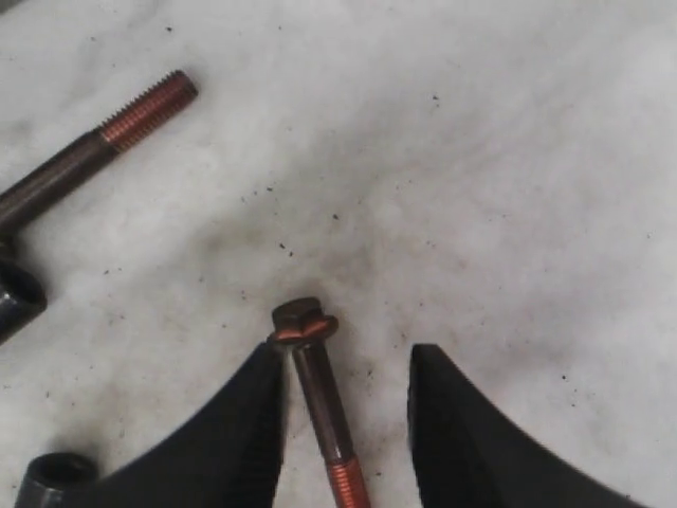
Looking through the camera, the spot at pixel column 85, row 358 is about 148 mm away.
The photo places the spot at pixel column 481, row 19 at a depth of 158 mm.
Along the camera's viewing axis, the spot at pixel column 225, row 40 is 149 mm out.
From the lens, the spot at pixel column 547, row 326 is about 166 mm away.
